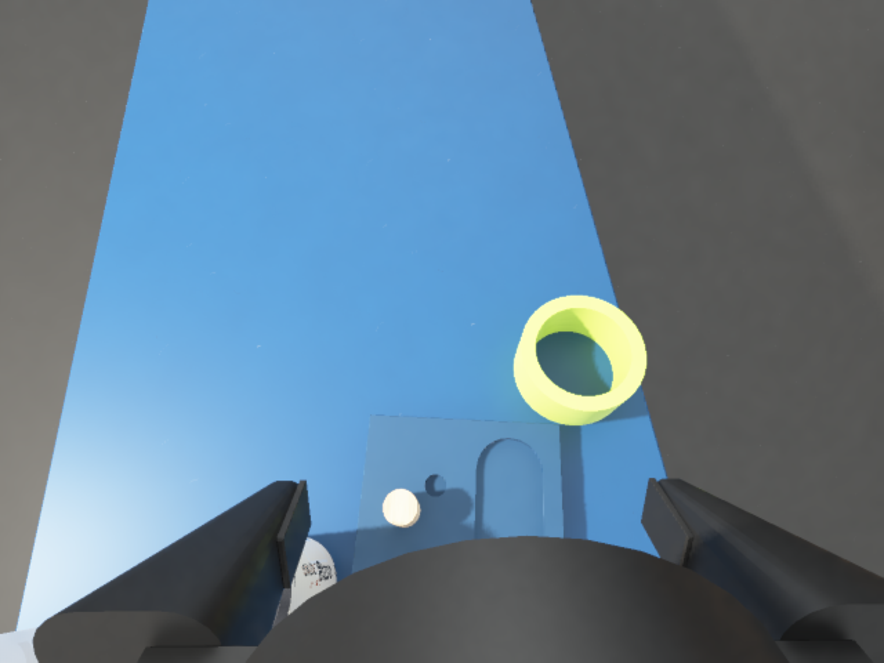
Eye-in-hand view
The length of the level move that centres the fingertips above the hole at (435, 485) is 3.8 centimeters.
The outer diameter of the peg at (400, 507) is 2.4 centimeters.
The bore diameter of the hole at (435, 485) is 1.7 centimeters.
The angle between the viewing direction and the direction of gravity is 24 degrees.
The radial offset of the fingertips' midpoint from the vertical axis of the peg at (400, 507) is 4.4 centimeters.
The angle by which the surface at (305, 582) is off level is 90 degrees.
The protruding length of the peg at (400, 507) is 3.4 centimeters.
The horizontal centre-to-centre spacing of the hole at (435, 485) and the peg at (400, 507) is 3.0 centimeters.
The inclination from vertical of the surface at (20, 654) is 0 degrees.
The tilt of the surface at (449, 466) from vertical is 90 degrees.
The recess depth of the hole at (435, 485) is 0.6 centimeters.
